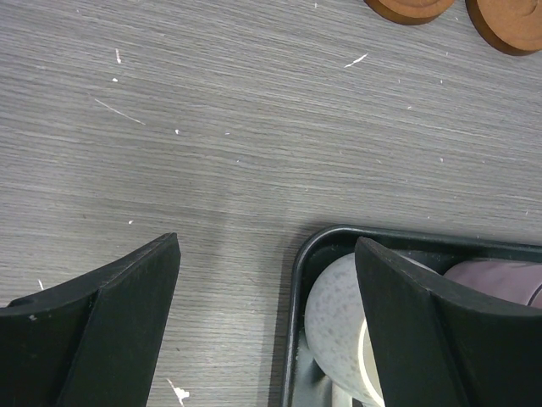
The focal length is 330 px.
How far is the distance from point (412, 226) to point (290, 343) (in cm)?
14.1

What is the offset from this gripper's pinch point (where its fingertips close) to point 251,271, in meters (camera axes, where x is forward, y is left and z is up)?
(0.099, 0.012, -0.033)

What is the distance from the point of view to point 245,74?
0.255 meters

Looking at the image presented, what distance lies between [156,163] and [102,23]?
0.350 feet

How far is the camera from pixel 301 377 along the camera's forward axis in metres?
0.252

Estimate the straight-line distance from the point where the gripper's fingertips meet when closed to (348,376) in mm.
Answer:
94

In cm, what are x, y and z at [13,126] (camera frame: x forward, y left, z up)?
(21.8, 17.1, 5.2)

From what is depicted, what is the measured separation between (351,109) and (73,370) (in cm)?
25.7

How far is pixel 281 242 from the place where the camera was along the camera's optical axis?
25.5 centimetres

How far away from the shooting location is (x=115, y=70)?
0.234 m

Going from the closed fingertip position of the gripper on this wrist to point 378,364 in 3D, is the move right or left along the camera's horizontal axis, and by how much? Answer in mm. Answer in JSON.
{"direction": "right", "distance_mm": 41}

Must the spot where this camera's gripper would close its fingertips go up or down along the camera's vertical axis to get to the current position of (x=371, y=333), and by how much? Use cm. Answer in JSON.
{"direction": "down", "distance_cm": 3.3}

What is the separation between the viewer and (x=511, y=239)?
0.302 meters

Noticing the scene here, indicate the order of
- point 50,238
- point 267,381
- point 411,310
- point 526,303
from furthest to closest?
1. point 267,381
2. point 50,238
3. point 526,303
4. point 411,310

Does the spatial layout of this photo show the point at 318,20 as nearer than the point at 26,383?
No

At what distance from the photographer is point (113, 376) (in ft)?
0.288

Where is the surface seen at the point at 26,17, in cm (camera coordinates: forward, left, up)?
(22.3, 16.6, 12.7)

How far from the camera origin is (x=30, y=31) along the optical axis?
223mm

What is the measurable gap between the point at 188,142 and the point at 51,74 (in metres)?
0.102

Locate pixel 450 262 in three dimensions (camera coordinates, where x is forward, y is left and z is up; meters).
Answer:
(0.285, -0.155, -0.050)

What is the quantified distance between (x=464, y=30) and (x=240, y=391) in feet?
1.193

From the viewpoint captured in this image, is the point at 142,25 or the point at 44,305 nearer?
the point at 44,305

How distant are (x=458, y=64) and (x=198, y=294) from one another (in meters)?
0.300

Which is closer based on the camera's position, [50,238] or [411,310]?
[411,310]

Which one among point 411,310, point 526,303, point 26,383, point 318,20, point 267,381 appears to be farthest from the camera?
point 318,20

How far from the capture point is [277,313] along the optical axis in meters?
0.251

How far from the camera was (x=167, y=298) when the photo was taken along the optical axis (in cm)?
13.3
